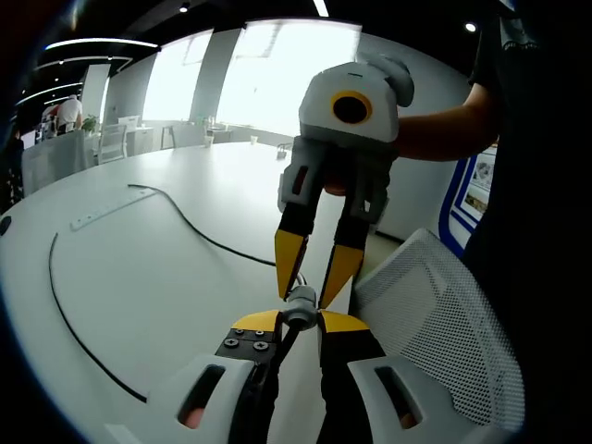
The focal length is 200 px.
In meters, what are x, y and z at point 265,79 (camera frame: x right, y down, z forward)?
(-0.507, -2.153, 2.290)

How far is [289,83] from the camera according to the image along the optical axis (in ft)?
7.324

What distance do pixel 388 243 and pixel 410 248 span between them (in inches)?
92.51

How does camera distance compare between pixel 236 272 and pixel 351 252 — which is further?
pixel 236 272

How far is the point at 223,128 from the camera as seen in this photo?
8.580ft

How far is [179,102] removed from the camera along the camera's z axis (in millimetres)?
2717

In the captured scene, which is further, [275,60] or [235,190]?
[275,60]

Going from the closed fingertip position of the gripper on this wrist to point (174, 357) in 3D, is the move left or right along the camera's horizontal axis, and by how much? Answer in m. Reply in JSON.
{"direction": "left", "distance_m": 0.145}

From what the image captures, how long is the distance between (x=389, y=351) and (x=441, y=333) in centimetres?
7.3

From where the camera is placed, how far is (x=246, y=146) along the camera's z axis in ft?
5.329

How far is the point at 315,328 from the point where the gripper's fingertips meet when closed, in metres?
0.158

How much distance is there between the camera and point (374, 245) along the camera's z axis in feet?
7.354

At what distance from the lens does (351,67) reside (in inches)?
3.90

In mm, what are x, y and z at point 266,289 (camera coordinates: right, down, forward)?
(-51, 101, 294)

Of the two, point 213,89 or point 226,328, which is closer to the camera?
point 226,328

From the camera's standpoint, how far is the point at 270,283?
308 mm

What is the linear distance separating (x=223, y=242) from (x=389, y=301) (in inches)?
12.49

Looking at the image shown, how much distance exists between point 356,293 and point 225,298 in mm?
222

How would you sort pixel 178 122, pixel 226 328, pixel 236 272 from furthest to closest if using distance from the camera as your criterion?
1. pixel 178 122
2. pixel 236 272
3. pixel 226 328

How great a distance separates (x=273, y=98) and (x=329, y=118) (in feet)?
9.425

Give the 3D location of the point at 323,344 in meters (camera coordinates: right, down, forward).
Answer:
(0.011, 0.054, 0.077)

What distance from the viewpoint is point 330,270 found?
0.135 meters

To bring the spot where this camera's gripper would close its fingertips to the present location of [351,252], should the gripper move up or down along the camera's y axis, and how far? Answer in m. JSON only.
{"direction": "up", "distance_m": 0.039}

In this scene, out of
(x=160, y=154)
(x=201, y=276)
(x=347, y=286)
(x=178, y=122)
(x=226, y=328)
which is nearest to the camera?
(x=226, y=328)

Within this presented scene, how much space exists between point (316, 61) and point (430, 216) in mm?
2577

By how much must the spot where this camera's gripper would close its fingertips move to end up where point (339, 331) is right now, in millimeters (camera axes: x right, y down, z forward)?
(16, -6, -31)

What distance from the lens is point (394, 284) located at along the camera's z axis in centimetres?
27.1
